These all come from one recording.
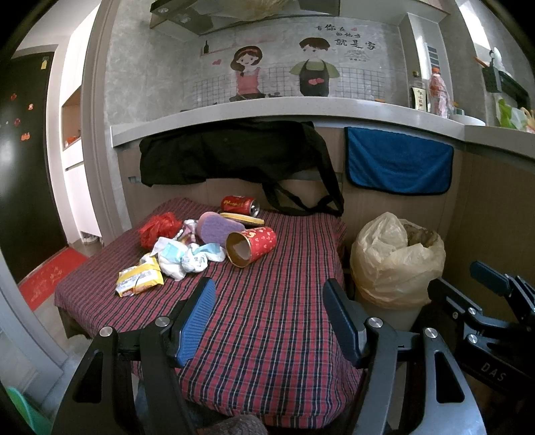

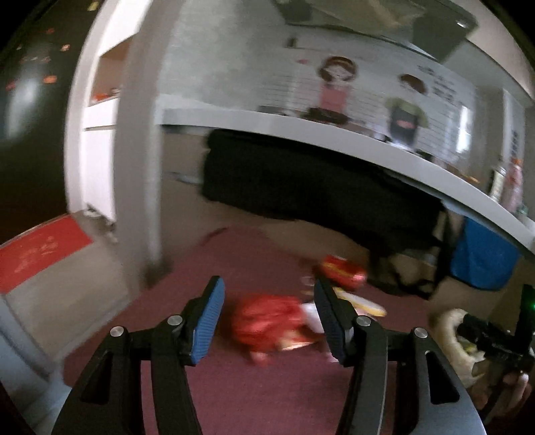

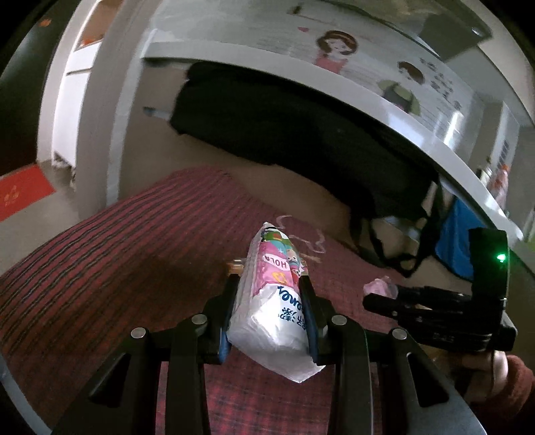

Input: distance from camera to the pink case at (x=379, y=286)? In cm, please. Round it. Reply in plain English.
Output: 20 cm.
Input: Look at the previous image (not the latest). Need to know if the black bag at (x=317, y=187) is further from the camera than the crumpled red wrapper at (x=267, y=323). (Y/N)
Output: Y
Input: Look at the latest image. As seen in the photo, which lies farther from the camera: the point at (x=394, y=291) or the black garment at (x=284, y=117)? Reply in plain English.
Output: Probably the black garment at (x=284, y=117).
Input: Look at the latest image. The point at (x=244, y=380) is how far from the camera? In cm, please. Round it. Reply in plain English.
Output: Somewhere near 14 cm.
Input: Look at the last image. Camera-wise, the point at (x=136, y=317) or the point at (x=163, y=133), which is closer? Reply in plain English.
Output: The point at (x=136, y=317), by the look of it.
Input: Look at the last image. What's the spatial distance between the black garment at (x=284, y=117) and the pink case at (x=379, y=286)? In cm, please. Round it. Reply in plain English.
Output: roughly 36 cm
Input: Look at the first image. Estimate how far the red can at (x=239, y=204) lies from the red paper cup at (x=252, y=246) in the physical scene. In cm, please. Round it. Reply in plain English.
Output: I'd say 25 cm.
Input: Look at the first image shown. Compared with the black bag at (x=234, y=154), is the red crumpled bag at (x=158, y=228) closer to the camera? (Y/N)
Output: Y
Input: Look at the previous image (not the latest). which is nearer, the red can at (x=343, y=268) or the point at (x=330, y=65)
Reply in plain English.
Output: The closer one is the red can at (x=343, y=268).
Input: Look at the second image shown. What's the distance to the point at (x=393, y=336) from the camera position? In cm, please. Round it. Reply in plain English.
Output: It's 7 cm away.
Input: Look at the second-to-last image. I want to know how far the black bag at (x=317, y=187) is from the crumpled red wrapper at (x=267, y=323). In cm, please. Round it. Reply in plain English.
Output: About 32 cm, straight-line.
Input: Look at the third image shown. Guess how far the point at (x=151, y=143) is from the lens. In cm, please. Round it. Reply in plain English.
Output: Looks like 50 cm.
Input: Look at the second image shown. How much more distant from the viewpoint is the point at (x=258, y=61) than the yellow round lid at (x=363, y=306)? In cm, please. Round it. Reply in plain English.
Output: The point at (x=258, y=61) is farther by 58 cm.
